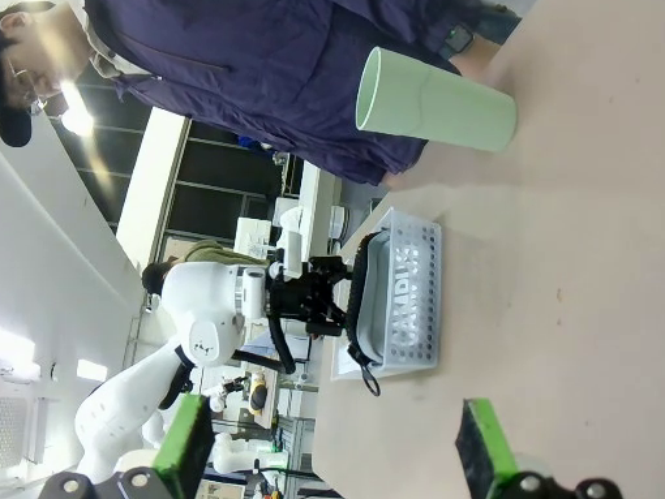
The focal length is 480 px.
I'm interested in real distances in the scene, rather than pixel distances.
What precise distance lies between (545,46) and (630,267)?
0.250 meters

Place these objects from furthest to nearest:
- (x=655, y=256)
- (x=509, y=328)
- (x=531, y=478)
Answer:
1. (x=509, y=328)
2. (x=655, y=256)
3. (x=531, y=478)

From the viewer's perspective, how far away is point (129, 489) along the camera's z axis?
8.6 centimetres

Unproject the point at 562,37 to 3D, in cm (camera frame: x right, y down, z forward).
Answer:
(22.0, -20.2, 38.5)

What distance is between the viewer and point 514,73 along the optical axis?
480 millimetres

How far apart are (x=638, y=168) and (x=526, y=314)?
0.180m

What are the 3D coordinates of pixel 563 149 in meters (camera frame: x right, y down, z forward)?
(0.207, -0.090, 0.384)

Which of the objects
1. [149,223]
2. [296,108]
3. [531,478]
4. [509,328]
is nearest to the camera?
[531,478]

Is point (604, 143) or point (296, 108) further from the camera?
point (296, 108)

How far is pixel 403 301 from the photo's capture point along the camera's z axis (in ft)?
1.846

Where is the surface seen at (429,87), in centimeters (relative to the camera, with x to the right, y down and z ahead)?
(9.0, -14.8, 41.5)

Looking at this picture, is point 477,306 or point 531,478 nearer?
point 531,478

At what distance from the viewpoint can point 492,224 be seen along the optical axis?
1.661 feet

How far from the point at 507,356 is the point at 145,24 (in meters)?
0.612

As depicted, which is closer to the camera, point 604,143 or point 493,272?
point 604,143

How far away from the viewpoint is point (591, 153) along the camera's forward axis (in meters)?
0.344

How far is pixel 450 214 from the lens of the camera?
0.630 metres

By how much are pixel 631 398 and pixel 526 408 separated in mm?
131

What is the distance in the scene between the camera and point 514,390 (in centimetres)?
41.5

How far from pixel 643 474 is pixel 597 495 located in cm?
22.8

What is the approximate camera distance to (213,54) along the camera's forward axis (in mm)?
601

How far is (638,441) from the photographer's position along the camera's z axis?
0.249 meters

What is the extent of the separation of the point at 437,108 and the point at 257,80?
306 mm
